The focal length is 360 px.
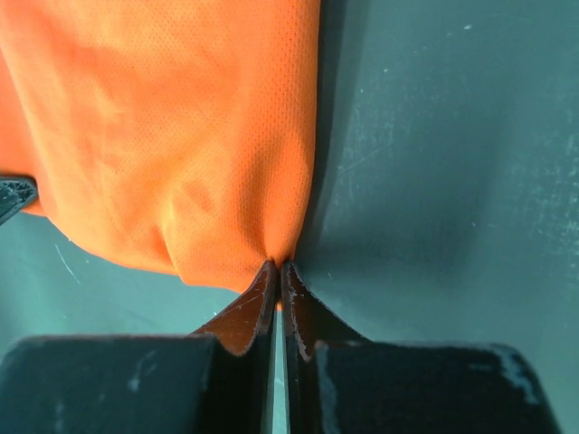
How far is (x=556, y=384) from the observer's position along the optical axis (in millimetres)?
110

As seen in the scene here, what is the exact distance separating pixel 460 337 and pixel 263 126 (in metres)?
0.10

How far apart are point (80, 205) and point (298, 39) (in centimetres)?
13.7

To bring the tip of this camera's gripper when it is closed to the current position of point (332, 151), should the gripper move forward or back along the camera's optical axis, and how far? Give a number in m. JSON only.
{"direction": "back", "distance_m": 0.026}

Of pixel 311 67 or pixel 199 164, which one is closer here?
pixel 311 67

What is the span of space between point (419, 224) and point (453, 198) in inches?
0.54

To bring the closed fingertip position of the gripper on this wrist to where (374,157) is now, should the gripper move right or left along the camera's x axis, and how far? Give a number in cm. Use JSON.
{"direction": "right", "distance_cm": 3.1}

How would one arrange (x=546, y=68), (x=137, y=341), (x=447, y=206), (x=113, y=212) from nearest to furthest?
(x=137, y=341) < (x=546, y=68) < (x=447, y=206) < (x=113, y=212)

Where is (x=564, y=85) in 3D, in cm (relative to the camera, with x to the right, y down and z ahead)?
(6.7, -3.3, 8.6)

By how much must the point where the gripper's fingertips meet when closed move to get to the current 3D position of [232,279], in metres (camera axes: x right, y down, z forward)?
(-0.021, 0.005, 0.002)

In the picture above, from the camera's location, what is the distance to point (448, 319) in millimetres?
121

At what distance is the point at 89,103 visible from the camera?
153mm

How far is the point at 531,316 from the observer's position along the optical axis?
10.7 centimetres

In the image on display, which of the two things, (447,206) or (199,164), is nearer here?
(447,206)

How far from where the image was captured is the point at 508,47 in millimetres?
89

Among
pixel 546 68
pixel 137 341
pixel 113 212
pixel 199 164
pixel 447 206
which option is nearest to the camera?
pixel 137 341

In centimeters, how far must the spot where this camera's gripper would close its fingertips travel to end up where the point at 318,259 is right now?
1.8

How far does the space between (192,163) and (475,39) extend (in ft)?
0.34

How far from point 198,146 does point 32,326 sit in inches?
13.19

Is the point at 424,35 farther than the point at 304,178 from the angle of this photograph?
No

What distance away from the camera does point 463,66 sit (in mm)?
95

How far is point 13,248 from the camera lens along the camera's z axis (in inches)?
12.04

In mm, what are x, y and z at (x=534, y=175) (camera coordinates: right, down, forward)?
(66, -12, 95)

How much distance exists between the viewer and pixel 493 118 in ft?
0.31

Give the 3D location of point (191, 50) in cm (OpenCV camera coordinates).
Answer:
(-3.4, -6.0, 12.3)

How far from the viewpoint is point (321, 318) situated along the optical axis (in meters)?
0.09

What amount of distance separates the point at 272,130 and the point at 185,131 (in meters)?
0.04
